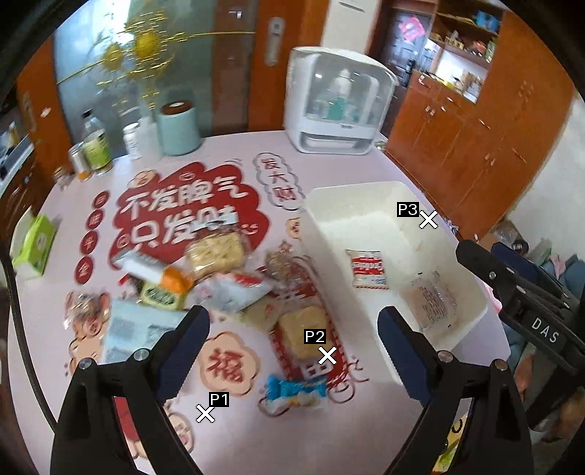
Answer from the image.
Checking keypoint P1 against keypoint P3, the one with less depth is keypoint P1.
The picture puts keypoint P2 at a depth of 28.3 cm.
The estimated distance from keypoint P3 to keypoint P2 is 30.6 cm.
